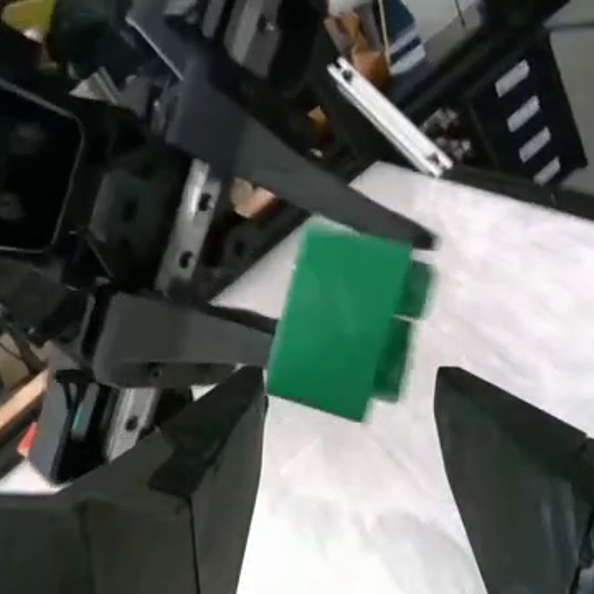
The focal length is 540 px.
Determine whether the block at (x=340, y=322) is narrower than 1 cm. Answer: nope
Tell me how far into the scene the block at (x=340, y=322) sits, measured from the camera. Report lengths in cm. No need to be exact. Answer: 10 cm
